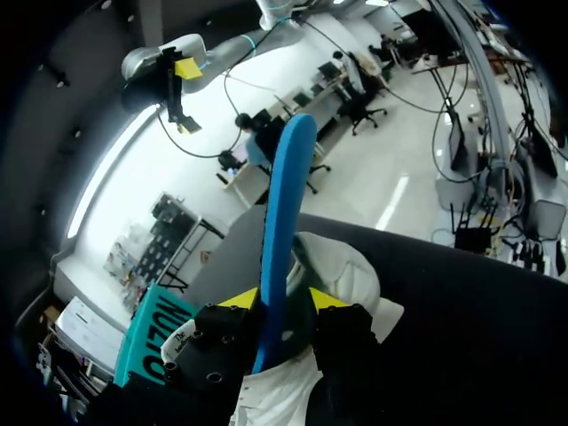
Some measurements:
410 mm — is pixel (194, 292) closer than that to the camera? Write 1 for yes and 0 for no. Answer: 0
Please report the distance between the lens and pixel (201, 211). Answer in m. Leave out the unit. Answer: 2.725
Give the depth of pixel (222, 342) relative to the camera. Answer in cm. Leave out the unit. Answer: 6.2
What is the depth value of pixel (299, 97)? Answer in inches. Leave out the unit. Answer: 112.9
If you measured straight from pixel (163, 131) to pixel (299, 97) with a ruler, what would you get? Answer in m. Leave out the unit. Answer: 2.393
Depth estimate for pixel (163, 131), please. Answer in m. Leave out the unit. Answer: 2.273
